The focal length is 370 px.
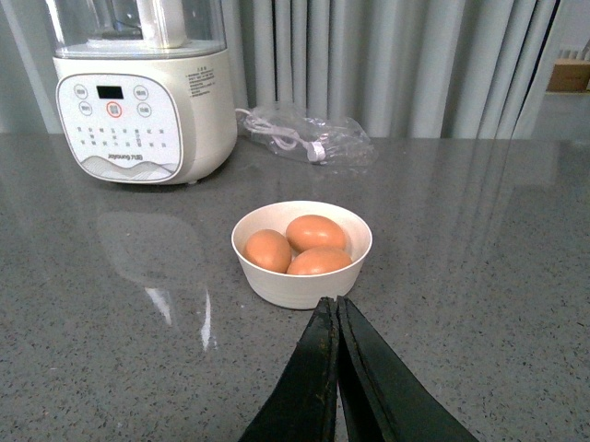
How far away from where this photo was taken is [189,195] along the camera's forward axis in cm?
47.8

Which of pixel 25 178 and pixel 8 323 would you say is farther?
pixel 25 178

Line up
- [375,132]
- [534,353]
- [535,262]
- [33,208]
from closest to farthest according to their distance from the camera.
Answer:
[534,353] → [535,262] → [33,208] → [375,132]

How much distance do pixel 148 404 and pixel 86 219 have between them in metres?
0.277

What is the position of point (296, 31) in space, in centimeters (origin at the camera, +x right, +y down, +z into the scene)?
(0.1, -32.3, 60.7)

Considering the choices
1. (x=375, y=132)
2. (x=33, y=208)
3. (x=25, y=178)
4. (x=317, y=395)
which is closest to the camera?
(x=317, y=395)

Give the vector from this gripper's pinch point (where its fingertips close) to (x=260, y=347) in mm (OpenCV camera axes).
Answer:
(-33, 65, 162)

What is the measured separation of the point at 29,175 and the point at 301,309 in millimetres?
489

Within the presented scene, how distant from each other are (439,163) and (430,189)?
106mm

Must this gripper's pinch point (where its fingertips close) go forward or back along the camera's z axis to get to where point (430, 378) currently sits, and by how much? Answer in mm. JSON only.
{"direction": "forward", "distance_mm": 140}

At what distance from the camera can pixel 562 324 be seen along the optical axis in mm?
281

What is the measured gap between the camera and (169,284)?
32.2 cm

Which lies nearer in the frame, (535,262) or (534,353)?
(534,353)

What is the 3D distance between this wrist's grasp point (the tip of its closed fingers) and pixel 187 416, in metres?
0.166

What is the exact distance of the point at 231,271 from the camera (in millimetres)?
340

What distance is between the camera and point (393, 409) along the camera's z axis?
0.062 meters

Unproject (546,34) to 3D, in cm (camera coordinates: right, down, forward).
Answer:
(40.7, -31.1, 59.1)

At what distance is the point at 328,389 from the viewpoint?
0.067 meters

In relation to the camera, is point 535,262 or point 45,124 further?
point 45,124

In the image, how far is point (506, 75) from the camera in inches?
24.60

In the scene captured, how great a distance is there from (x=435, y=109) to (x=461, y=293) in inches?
18.17

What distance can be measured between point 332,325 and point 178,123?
1.287 ft

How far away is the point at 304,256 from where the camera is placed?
0.287m

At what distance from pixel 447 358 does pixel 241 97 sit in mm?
574

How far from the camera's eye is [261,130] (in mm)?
640

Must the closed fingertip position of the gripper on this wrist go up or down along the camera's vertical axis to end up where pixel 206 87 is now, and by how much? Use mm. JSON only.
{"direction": "up", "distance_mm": 190}

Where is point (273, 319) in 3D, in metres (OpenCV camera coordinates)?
(-0.018, 0.073, 0.288)
